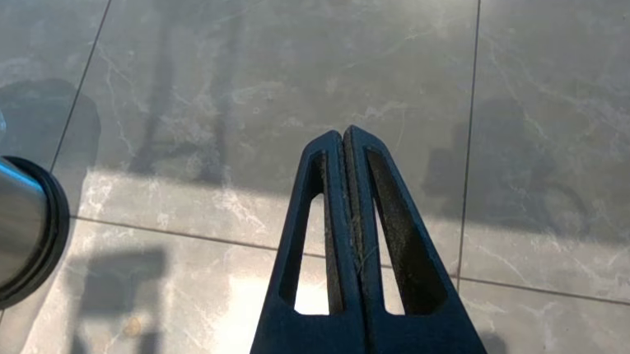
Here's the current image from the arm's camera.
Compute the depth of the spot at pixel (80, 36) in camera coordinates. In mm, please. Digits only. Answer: 847
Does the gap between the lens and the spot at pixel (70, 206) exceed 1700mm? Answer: No
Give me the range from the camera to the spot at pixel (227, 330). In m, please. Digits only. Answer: 0.687
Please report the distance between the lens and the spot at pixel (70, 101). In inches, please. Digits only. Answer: 31.9
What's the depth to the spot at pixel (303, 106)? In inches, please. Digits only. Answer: 30.8
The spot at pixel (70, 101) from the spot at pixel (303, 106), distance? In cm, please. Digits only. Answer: 36.3
